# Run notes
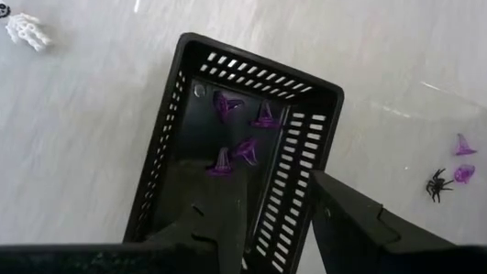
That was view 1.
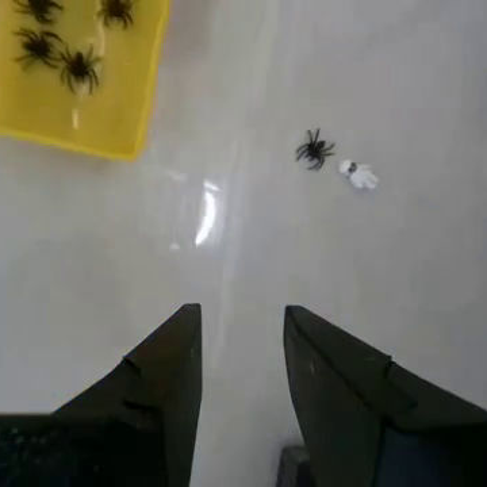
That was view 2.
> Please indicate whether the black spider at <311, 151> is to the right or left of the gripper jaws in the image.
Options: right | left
right
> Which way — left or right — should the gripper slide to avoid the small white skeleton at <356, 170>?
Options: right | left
left
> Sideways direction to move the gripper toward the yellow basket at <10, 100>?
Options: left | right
left
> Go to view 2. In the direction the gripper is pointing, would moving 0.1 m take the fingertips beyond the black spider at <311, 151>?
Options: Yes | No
No
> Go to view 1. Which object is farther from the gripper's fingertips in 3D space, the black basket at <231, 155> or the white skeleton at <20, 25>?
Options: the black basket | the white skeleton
the white skeleton
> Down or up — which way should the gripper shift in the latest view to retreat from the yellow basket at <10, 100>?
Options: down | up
down
